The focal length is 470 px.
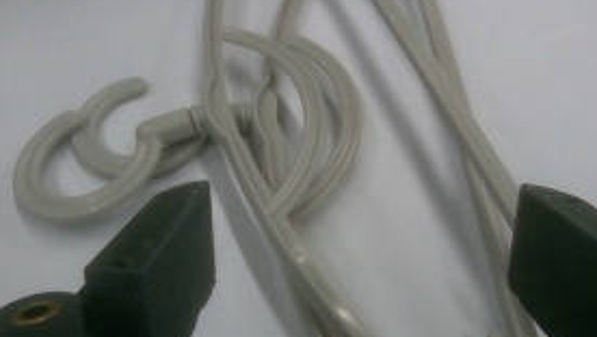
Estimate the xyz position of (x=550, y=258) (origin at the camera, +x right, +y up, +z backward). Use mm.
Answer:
(47, -17, -84)

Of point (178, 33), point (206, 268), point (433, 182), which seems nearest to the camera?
point (206, 268)

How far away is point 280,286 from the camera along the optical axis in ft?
0.605

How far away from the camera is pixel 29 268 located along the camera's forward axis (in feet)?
0.612

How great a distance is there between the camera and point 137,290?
0.067 meters

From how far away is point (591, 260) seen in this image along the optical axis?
74 mm

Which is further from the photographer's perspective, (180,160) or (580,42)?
(580,42)

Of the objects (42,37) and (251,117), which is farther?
(42,37)

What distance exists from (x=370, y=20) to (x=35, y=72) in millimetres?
187

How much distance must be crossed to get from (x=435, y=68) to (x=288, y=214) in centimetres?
12.6

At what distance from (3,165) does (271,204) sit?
0.407ft

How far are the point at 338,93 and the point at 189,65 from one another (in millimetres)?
83

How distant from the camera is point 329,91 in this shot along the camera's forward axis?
0.813ft

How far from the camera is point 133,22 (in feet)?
0.901

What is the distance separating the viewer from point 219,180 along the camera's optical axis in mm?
213

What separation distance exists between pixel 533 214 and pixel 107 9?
0.878 ft

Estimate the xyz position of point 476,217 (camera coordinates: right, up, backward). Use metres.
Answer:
(0.080, -0.022, -0.205)

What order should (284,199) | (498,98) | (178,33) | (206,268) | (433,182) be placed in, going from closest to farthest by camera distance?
(206,268) < (284,199) < (433,182) < (498,98) < (178,33)

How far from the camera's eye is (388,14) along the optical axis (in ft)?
0.928

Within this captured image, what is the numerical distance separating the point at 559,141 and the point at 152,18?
233 mm

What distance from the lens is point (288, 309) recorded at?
0.179 metres

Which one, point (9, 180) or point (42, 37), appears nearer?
point (9, 180)

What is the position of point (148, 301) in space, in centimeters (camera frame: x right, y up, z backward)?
(-2.2, -1.9, -6.8)
